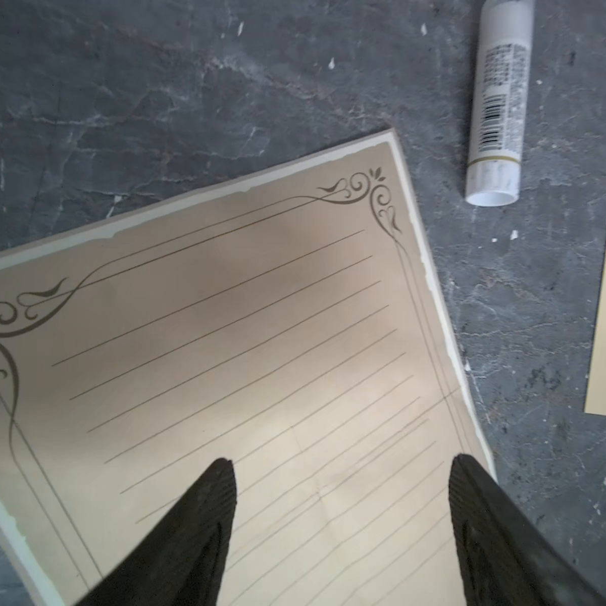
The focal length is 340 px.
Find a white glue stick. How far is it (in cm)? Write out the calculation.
Position in the image: (497, 108)
Edge pixels: (474, 100), (525, 104)
Size in pixels = sqrt((525 - 474)**2 + (104 - 100)**2) = 51 px
True size ~ 2.4 cm
Distance = focal length * true size / size in pixels = 340 * 2.4 / 51 = 16.0 cm
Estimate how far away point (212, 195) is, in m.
0.132
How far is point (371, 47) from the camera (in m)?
0.160
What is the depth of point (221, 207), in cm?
13.3
